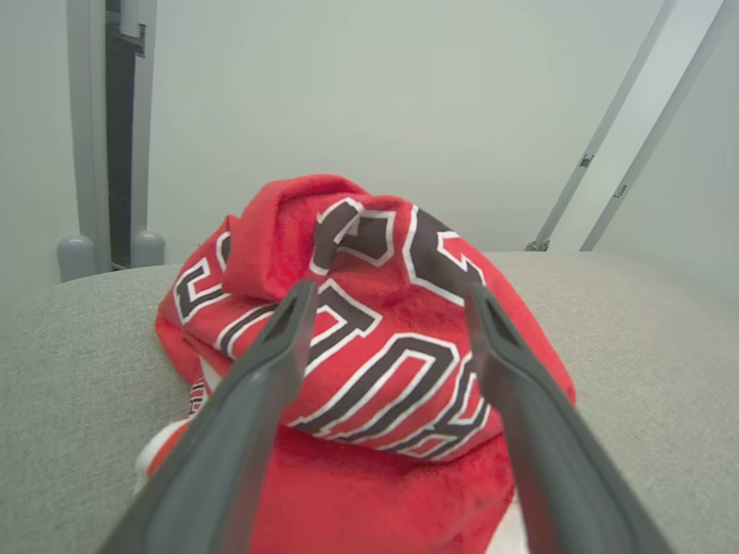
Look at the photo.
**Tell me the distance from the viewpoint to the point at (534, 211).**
about 1069 mm

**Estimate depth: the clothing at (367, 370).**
about 128 mm

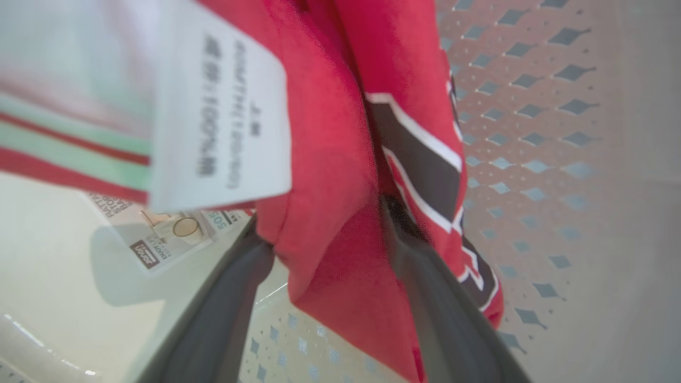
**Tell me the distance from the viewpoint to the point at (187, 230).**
about 147 mm

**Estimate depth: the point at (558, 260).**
about 91 mm

